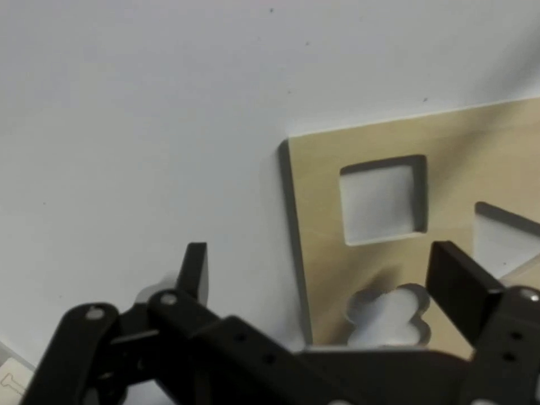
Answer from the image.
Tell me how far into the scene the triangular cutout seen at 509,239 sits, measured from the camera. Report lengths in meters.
0.183 metres.

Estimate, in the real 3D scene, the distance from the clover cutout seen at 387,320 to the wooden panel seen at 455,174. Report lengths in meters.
0.073 metres.

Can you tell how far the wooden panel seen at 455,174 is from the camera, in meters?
0.172 metres.

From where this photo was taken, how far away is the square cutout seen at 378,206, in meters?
0.175 metres.

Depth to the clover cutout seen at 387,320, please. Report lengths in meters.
0.195 metres.

